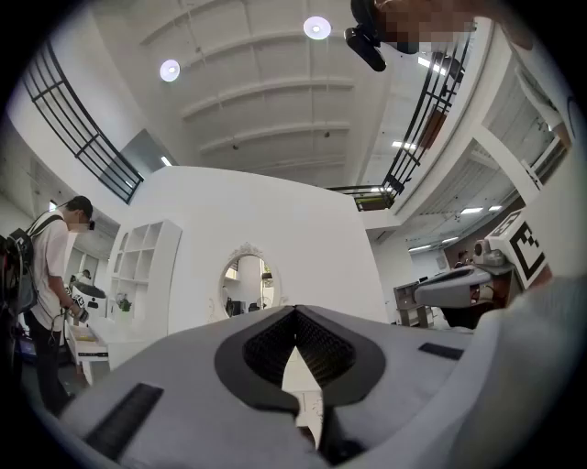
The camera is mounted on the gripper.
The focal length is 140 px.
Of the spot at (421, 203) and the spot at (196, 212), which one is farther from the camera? the spot at (421, 203)
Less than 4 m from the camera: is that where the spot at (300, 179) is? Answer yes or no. no
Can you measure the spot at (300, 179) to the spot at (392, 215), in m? ~4.05 m
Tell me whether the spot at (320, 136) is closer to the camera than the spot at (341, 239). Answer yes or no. no
